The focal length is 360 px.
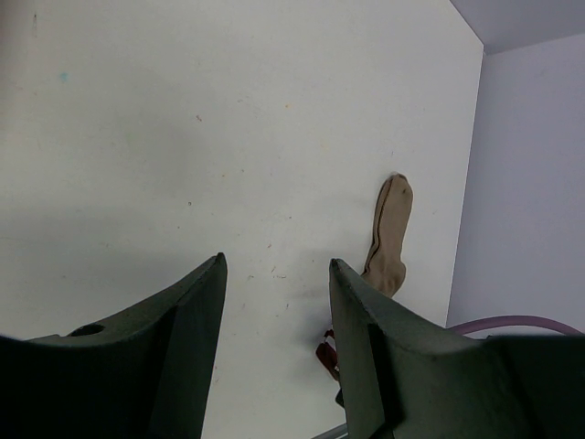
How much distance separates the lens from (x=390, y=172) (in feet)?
1.744

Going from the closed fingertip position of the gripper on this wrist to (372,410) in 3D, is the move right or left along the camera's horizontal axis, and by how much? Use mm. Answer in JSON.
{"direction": "right", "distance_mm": 22}

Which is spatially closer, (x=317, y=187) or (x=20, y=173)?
(x=20, y=173)

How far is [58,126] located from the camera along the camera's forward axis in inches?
9.59

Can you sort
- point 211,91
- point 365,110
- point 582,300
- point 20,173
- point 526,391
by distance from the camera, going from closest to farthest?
point 526,391, point 20,173, point 211,91, point 365,110, point 582,300

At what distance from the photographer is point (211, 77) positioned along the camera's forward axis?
31.8cm

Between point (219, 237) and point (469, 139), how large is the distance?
0.598 meters

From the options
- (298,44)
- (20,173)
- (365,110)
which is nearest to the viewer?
(20,173)

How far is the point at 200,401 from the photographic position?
111mm

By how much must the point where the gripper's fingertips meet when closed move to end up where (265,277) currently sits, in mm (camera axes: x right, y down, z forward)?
(-22, 42, 235)

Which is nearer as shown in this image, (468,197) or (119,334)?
(119,334)

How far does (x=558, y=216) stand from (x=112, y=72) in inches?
28.96

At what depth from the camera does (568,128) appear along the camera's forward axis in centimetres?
64.8

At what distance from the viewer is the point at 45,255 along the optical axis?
0.806 feet

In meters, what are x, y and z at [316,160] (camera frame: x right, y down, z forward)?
(0.030, -0.072, 0.421)

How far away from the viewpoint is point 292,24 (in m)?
0.375

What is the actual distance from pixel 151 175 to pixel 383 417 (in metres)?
0.270

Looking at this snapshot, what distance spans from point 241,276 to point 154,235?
0.102 m

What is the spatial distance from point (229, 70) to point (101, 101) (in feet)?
0.393

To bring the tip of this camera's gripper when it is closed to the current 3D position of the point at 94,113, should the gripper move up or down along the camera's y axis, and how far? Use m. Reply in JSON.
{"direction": "up", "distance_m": 0.096}

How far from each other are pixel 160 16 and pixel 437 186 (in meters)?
0.521

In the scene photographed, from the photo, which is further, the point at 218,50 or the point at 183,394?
the point at 218,50

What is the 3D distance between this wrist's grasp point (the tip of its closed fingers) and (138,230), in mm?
182

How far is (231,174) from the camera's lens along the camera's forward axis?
1.126 ft

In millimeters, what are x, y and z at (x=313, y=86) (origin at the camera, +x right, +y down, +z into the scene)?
(26, -154, 405)

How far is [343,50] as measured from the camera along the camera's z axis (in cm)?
43.3

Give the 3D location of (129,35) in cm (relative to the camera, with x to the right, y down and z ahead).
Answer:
(-12.3, -14.1, 26.8)
